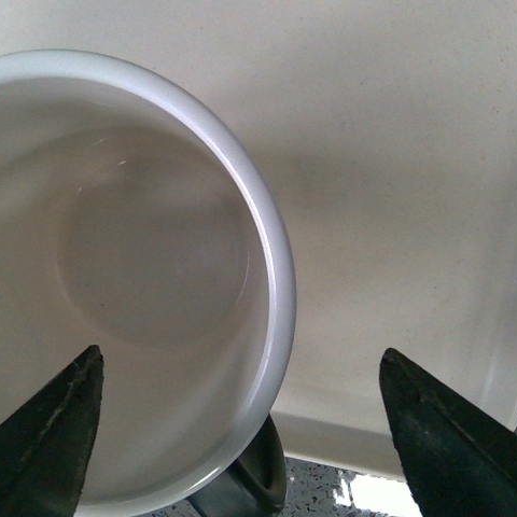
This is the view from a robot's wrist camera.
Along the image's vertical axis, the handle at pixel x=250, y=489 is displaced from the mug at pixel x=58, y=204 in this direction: down.
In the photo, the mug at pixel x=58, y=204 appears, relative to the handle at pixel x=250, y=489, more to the left.
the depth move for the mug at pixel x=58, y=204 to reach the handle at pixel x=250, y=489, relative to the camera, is closer
